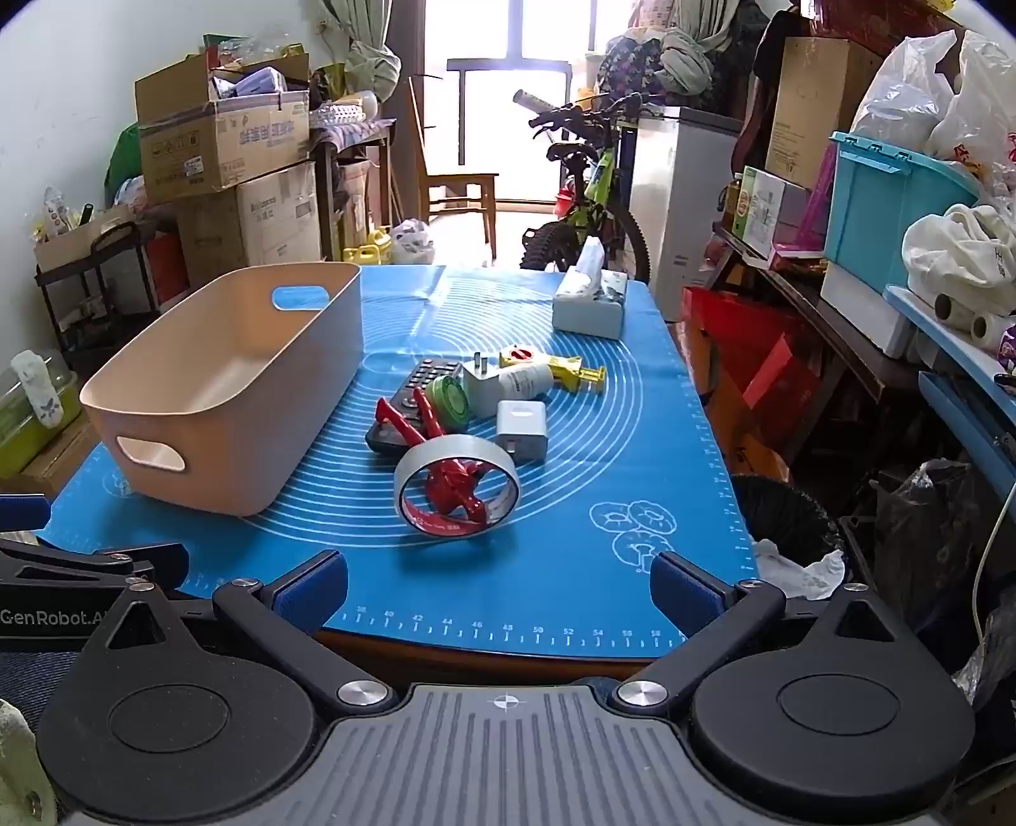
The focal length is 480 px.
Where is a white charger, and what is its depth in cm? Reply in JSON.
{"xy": [520, 420], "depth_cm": 41.3}
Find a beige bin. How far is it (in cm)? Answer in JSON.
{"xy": [252, 411], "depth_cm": 29.9}
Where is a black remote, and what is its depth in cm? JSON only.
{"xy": [382, 437], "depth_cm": 39.6}
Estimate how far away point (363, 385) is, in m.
0.497
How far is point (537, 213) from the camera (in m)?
3.074
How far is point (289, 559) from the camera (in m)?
0.320
